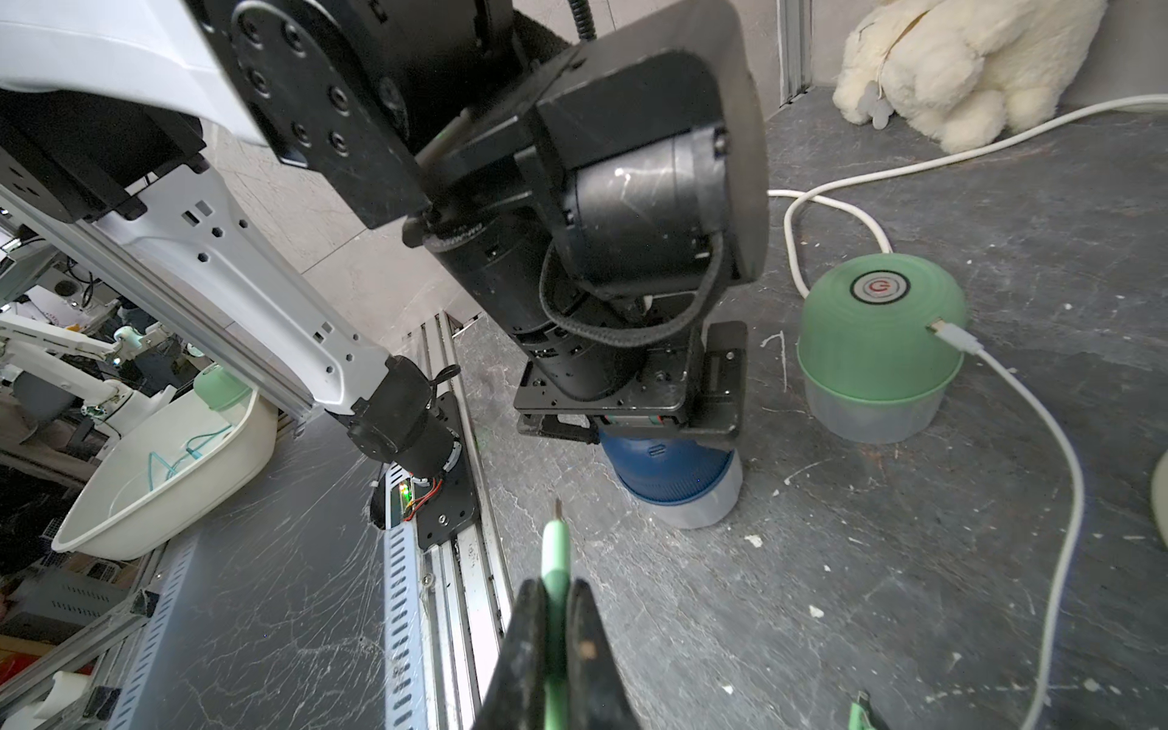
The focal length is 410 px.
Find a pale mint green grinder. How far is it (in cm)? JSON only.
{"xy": [878, 366], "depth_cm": 24.5}
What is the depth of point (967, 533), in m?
0.25
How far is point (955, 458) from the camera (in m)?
0.28
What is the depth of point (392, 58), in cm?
10.1
